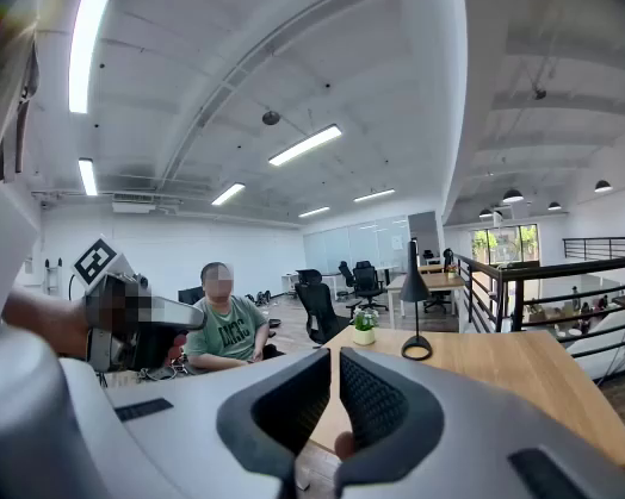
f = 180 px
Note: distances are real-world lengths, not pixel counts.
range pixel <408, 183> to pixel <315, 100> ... 13.6 ft
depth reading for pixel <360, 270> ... 13.0 ft
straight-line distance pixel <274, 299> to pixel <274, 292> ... 0.9 ft
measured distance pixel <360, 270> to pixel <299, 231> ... 12.3 ft
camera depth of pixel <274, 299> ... 20.2 ft
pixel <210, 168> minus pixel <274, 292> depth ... -7.9 ft
